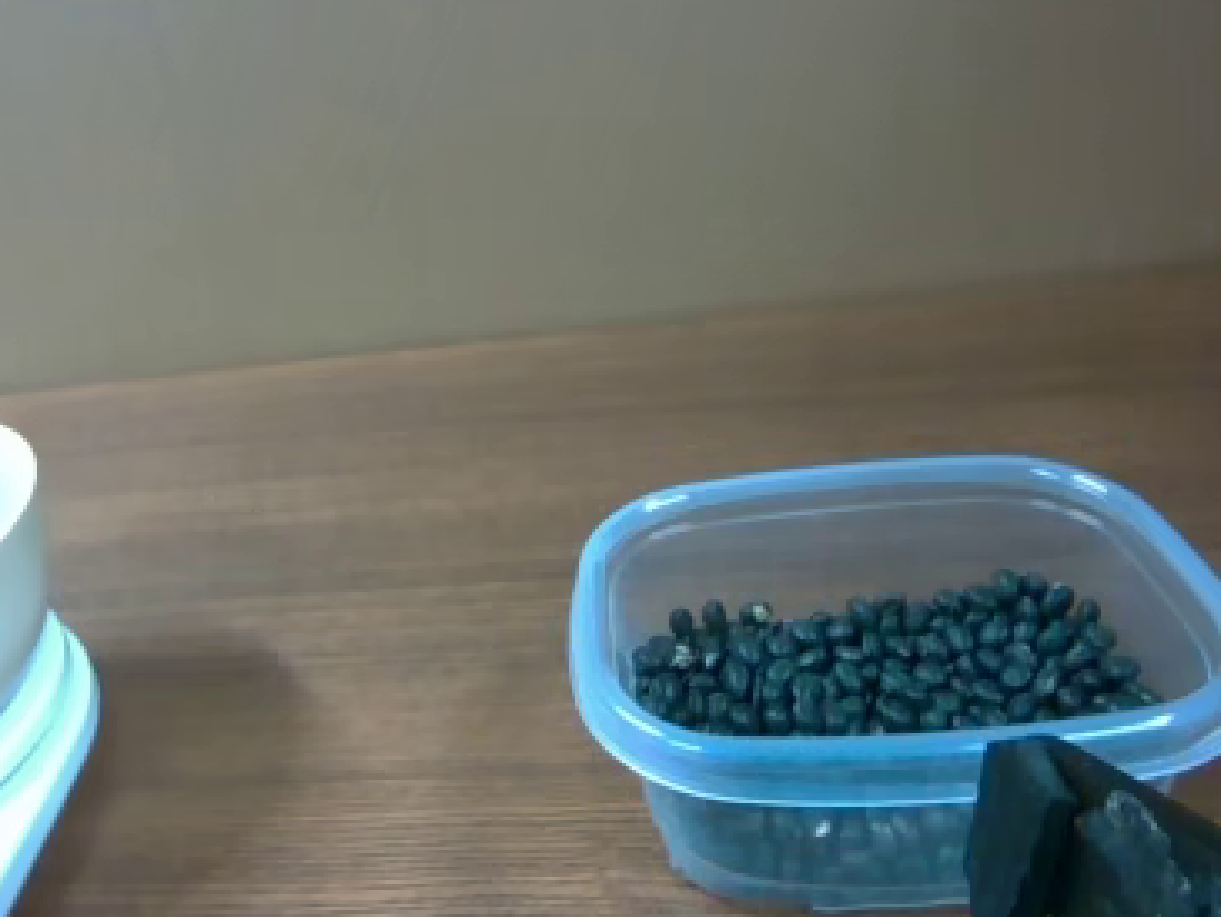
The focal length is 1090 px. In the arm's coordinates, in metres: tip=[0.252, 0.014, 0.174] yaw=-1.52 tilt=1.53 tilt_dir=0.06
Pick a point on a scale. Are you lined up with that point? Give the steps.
Scale: at (18, 764)
Where the gripper would land if it went straight down: below the picture
Offset right in the picture ≈ -0.172 m
Offset up in the picture ≈ 0.180 m
Picture right, in the arm's axes = (cos(yaw), sin(yaw)) = (cos(-1.52), sin(-1.52)) = (0.051, -0.999)
Picture up, in the arm's axes = (-sin(yaw), cos(yaw)) = (0.999, 0.051)
Move = offset right × picture right + offset up × picture up = -0.172 × (0.051, -0.999) + 0.180 × (0.999, 0.051) = (0.171, 0.181) m
New position = tip + move = (0.252, 0.014) + (0.171, 0.181) = (0.423, 0.195) m
Length of the move = √(0.171² + 0.181²) = 0.249 m
Lined up (within 0.02 m)? 0.249 ≥ 0.02, so no
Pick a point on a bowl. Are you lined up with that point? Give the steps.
Bowl: at (814, 824)
Where the gripper would land if it went straight down: below the picture
Offset right in the picture ≈ 0.058 m
Offset up in the picture ≈ 0.114 m
Picture right, in the arm's axes = (cos(yaw), sin(yaw)) = (cos(-1.52), sin(-1.52)) = (0.051, -0.999)
Picture up, in the arm's axes = (-sin(yaw), cos(yaw)) = (0.999, 0.051)
Move = offset right × picture right + offset up × picture up = 0.058 × (0.051, -0.999) + 0.114 × (0.999, 0.051) = (0.117, -0.052) m
New position = tip + move = (0.252, 0.014) + (0.117, -0.052) = (0.369, -0.038) m
Length of the move = √(0.117² + (-0.052)²) = 0.128 m
Lined up (within 0.02 m)? 0.128 ≥ 0.02, so no
